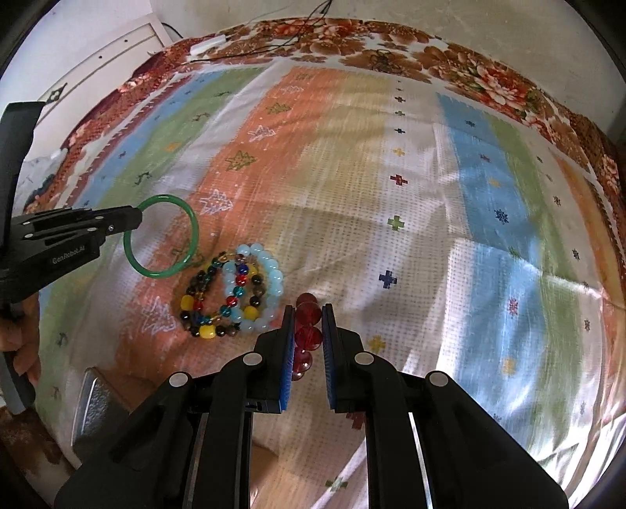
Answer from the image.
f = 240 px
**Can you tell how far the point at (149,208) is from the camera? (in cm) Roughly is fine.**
24 cm

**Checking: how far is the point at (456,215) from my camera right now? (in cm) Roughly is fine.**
22 cm

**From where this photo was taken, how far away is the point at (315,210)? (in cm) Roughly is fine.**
23 cm

